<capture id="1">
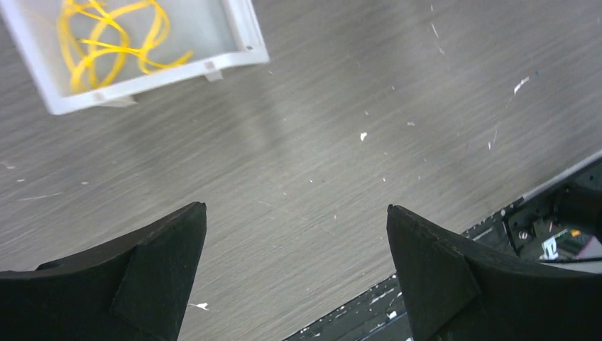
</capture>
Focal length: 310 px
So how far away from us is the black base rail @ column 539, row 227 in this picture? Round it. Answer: The black base rail @ column 539, row 227 sits about 0.44 m away.
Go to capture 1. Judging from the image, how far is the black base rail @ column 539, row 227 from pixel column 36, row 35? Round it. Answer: approx 0.62 m
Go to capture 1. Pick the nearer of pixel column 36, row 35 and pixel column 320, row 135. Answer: Pixel column 36, row 35 is nearer the lens.
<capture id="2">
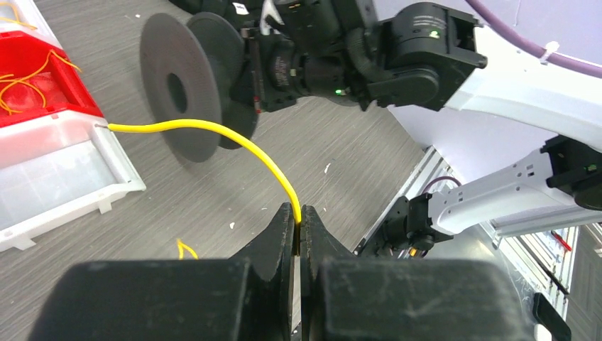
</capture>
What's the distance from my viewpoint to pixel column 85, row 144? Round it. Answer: 0.44 m.
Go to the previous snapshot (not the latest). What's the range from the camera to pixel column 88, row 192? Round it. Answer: Approximately 0.32 m.
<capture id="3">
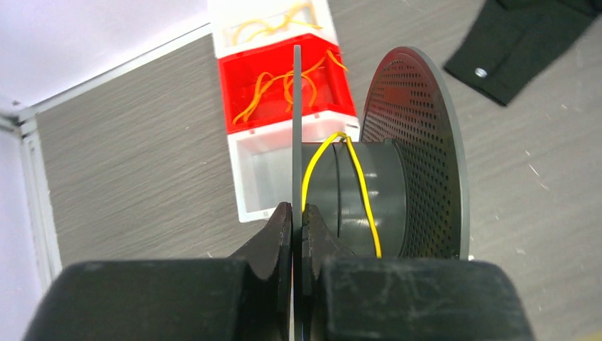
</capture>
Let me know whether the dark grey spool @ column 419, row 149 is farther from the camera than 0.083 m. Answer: yes
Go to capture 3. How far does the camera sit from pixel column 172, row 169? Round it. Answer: 0.50 m or so.
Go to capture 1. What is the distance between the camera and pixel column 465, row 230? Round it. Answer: It's 0.43 m away.
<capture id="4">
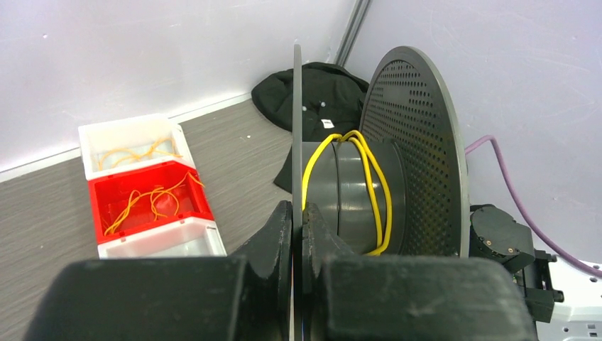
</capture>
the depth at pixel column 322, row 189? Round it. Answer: Roughly 0.16 m from the viewpoint.
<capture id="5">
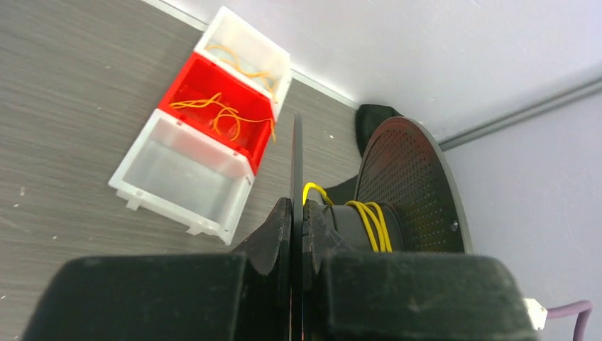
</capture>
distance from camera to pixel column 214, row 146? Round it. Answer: It's 0.45 m away.
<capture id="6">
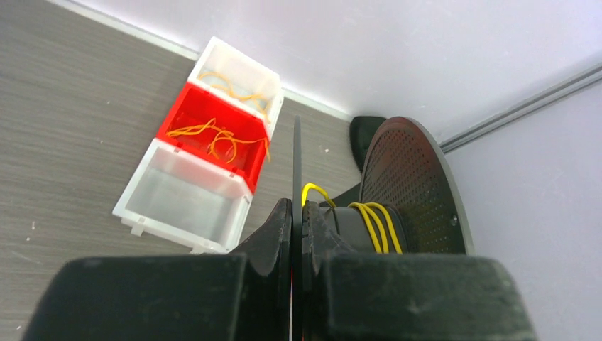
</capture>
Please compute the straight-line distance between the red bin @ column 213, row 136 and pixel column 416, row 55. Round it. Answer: I get 0.45 m.
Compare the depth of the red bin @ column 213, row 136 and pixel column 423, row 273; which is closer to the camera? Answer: It's pixel column 423, row 273.
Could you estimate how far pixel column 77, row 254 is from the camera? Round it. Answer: Close to 0.41 m.
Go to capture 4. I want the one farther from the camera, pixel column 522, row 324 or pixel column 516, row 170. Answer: I think pixel column 516, row 170.
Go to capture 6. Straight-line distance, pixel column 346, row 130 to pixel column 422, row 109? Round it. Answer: 0.21 m
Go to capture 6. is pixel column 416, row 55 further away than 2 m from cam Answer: no
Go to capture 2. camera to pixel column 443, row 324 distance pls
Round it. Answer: Roughly 0.03 m.
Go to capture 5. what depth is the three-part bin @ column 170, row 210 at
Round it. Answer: It's about 0.38 m away.
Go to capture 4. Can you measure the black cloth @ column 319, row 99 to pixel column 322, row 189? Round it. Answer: About 0.67 m, straight-line.
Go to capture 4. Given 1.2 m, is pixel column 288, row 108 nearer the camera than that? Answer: yes
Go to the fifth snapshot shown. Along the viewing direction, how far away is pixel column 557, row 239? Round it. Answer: It's about 0.65 m away.
